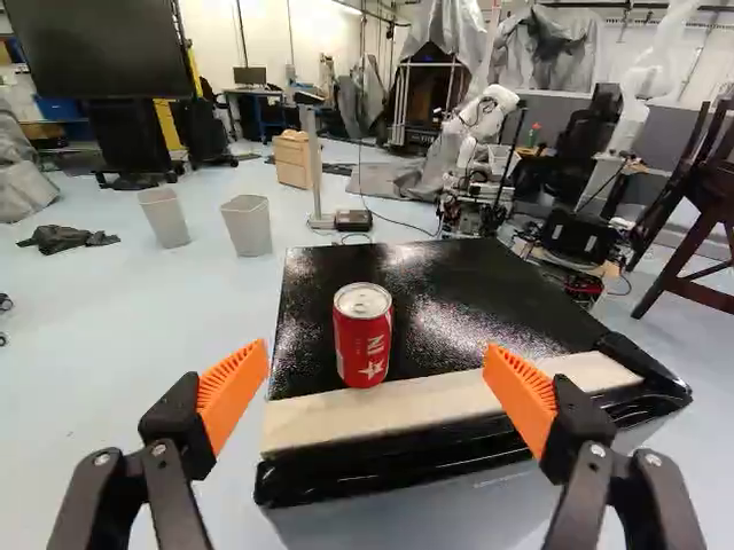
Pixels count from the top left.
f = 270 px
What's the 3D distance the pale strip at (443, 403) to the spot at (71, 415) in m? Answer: Around 1.50 m
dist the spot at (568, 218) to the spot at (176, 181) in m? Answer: Around 4.30 m
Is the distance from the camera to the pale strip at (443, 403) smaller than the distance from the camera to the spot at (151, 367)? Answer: Yes
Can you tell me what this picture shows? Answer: A gripper with two orange fingers faces a red drink can on a shiny black surface, with a cluttered workshop or lab behind it.
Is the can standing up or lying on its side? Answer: Standing upright
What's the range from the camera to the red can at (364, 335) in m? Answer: Around 0.25 m
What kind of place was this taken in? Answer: A cluttered lab or workshop
